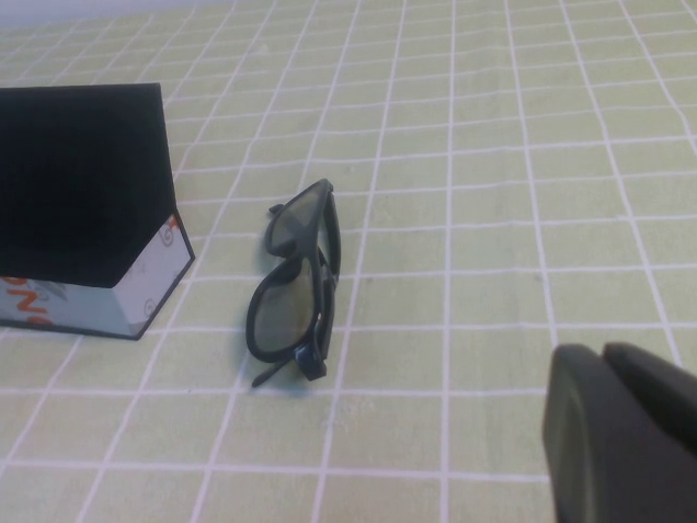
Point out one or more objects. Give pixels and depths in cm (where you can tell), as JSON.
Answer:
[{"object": "glasses", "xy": [296, 287]}, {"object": "case", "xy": [81, 195], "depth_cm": 37.0}]

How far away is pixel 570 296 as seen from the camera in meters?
0.325

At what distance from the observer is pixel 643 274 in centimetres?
33.0

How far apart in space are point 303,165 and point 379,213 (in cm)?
8.9

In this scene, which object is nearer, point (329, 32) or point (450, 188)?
point (450, 188)

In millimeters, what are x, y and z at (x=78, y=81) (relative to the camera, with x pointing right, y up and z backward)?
(-265, 176, -661)

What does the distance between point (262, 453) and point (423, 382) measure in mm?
77

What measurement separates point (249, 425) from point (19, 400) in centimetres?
12.2

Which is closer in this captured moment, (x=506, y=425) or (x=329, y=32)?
(x=506, y=425)

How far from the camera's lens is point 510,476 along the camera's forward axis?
25.6 cm

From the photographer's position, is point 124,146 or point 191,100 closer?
point 124,146

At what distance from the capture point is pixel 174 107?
1.899 feet

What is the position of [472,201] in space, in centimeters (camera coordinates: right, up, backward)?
(7.5, 3.6, -40.2)

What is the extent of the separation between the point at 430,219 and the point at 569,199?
0.080 m

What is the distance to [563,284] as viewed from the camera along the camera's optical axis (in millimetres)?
333

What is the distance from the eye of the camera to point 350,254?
1.245 feet

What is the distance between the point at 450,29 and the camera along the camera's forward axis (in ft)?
2.045

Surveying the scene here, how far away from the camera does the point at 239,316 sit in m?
0.351
